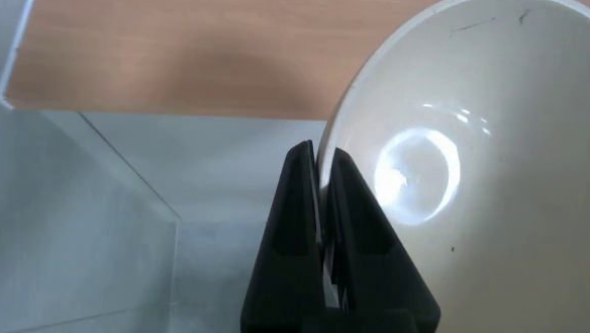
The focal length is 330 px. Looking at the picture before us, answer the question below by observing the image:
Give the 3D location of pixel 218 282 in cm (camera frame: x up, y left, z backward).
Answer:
(-32.2, 21.0, -90.7)

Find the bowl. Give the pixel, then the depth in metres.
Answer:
(477, 158), 0.183 metres

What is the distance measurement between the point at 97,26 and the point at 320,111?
8.63 inches

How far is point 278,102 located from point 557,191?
220mm

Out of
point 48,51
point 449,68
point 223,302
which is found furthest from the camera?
point 223,302

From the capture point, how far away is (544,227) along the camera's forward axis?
0.557 feet

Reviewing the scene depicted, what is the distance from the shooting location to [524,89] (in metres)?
0.165

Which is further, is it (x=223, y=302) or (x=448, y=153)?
(x=223, y=302)

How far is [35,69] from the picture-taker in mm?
287

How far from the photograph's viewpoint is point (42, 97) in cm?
28.5

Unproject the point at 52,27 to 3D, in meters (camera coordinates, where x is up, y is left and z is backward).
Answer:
(0.125, 0.219, -0.296)

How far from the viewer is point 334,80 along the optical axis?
331 mm

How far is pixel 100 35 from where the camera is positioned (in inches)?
11.78

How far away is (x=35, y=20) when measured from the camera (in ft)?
0.977

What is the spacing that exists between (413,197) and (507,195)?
0.168ft

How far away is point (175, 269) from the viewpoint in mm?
888

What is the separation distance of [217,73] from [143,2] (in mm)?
101

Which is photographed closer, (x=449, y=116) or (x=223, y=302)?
(x=449, y=116)
